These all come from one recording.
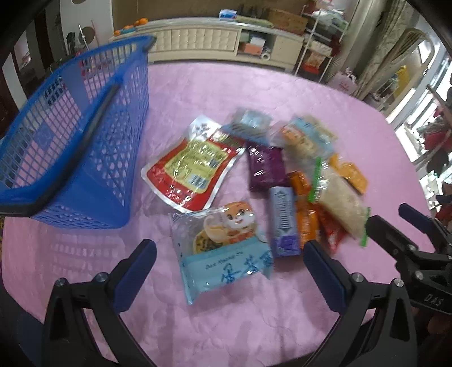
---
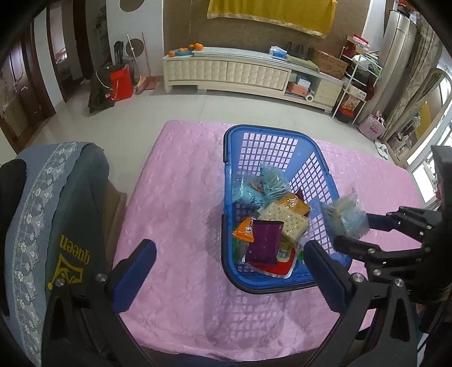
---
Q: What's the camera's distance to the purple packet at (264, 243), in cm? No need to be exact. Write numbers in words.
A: Twenty-five centimetres
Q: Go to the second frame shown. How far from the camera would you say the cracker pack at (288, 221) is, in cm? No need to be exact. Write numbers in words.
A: Twenty-seven centimetres
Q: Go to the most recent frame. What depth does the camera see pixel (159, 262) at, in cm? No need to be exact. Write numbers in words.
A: Twenty-seven centimetres
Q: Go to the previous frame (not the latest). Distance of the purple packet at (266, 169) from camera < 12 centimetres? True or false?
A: False
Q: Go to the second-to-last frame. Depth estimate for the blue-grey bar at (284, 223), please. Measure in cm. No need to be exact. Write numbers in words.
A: Nineteen centimetres
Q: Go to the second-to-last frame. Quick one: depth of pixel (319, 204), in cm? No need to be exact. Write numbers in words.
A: Nineteen centimetres
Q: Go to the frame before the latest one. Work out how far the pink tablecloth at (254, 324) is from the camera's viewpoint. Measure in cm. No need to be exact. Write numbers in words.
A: Fifteen centimetres
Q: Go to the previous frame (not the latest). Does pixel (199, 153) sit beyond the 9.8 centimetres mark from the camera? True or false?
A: True
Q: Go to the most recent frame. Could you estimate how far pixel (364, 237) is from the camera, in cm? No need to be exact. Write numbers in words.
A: Thirty-three centimetres
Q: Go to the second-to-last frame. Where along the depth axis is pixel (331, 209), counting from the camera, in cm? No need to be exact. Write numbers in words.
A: Nineteen centimetres
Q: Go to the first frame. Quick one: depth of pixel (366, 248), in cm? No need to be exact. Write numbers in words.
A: Twenty centimetres
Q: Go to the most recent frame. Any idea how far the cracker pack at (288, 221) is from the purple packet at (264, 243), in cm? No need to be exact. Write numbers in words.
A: Five centimetres
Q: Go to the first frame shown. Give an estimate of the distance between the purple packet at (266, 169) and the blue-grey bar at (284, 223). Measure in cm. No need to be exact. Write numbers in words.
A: Eight centimetres
